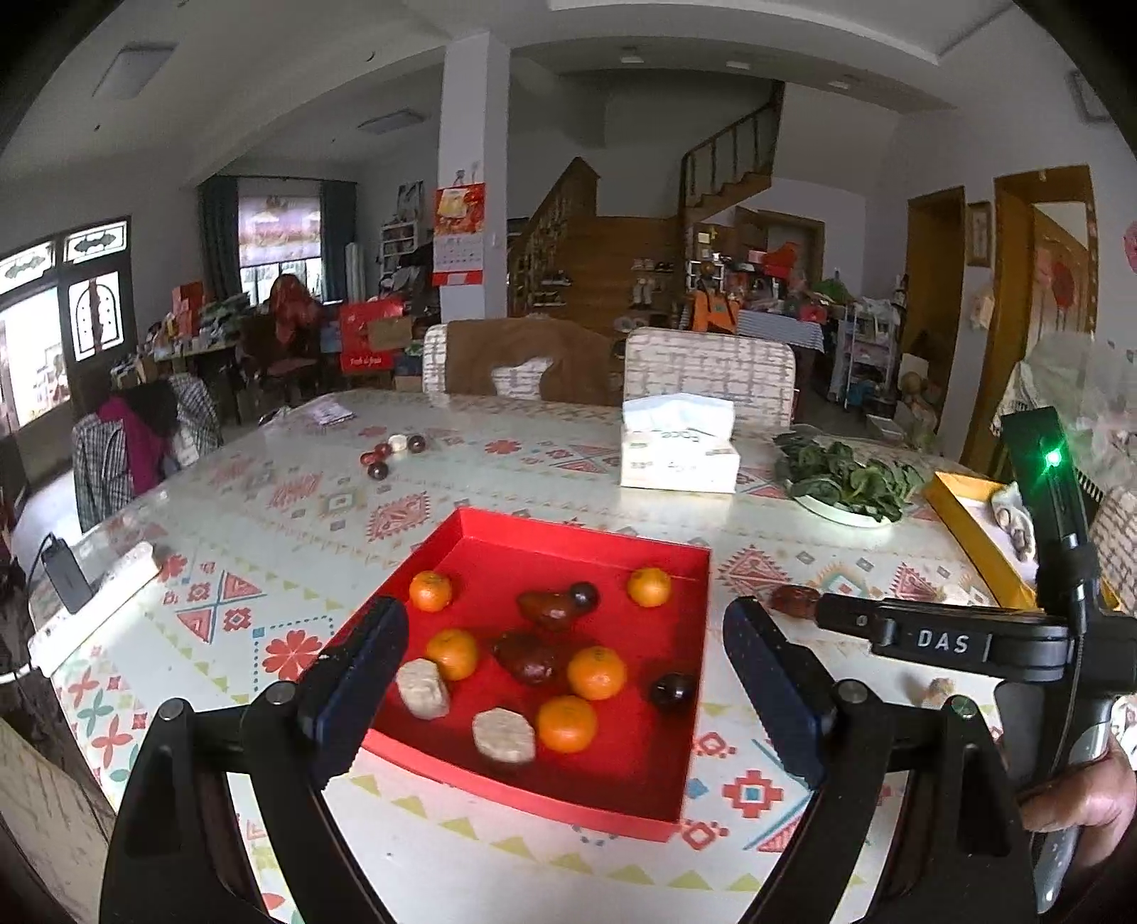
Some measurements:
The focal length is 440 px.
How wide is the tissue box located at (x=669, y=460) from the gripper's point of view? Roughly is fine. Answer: 7 centimetres
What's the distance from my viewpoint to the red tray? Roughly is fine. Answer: 20 centimetres
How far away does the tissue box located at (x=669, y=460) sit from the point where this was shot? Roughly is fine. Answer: 48 centimetres
